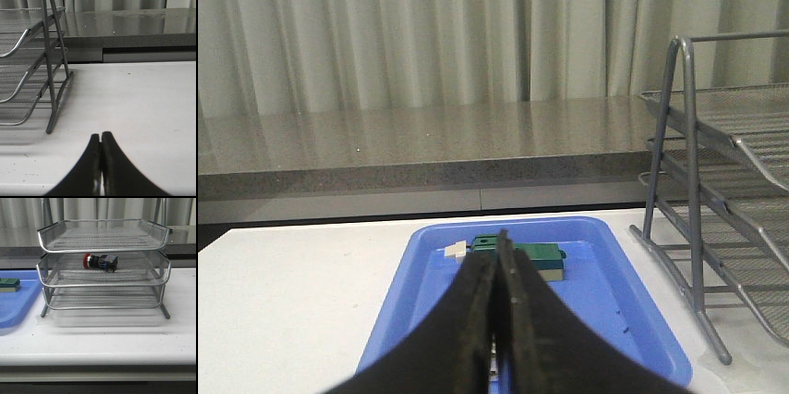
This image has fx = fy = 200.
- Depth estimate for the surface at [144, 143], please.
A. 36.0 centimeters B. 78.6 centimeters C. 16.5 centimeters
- A.
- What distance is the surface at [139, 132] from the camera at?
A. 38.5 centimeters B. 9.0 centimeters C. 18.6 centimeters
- A.
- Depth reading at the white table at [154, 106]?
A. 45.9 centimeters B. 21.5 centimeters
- A.
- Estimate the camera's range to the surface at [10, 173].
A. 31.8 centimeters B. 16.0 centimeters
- A.
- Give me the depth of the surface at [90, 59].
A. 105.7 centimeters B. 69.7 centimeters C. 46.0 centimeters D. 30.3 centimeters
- B.
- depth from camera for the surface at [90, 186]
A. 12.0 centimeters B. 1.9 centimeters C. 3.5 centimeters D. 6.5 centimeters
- D.
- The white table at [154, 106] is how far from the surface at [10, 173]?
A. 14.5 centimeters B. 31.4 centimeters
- B.
